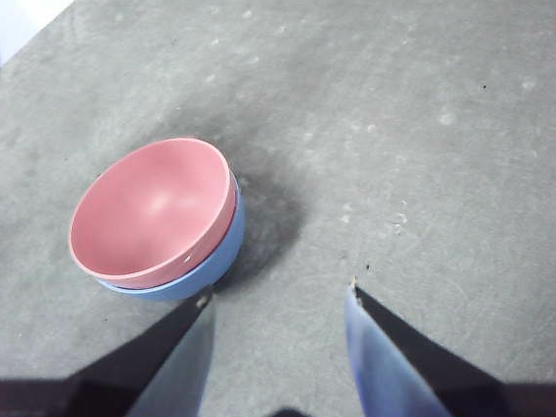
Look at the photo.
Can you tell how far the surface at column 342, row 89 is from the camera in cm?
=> Roughly 52.4 centimetres from the viewpoint.
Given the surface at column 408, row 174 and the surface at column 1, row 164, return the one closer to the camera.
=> It looks like the surface at column 408, row 174 is nearer.
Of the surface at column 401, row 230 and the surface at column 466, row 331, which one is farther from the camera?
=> The surface at column 401, row 230 is further away.
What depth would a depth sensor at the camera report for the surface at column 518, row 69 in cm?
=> That's 46.6 centimetres.
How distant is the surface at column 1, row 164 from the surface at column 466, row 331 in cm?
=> ~62.0 centimetres
